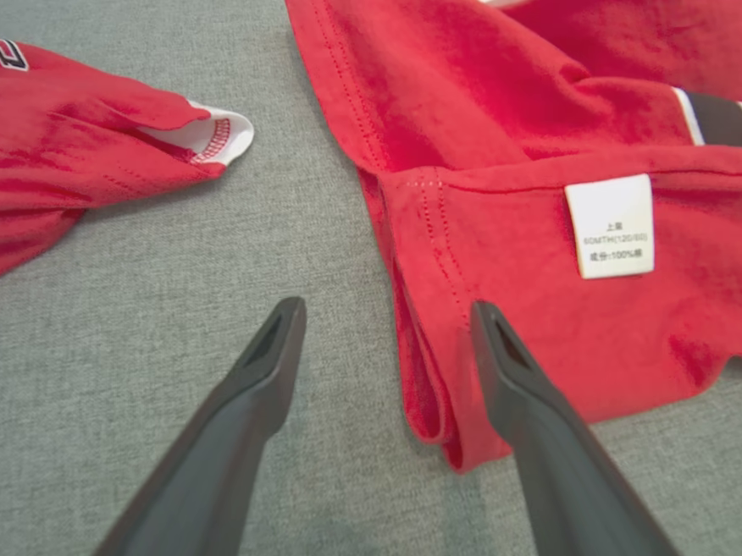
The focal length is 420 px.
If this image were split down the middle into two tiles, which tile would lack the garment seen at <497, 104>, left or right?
Left
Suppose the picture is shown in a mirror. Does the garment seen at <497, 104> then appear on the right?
No
